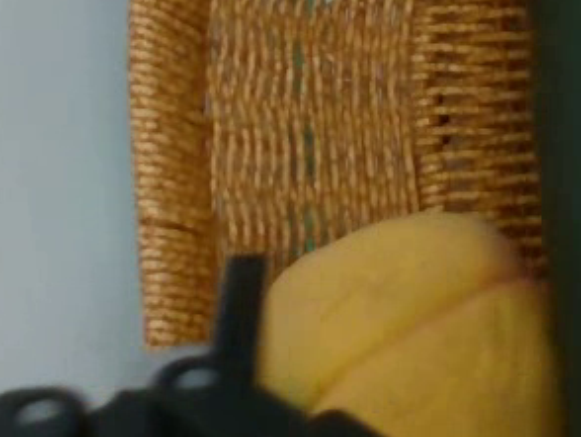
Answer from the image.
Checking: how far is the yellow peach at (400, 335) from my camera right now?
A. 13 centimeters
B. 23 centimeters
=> B. 23 centimeters
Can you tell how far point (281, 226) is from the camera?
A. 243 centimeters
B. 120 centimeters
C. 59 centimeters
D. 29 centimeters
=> D. 29 centimeters
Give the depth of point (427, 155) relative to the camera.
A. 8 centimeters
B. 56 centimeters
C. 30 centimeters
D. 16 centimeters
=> C. 30 centimeters
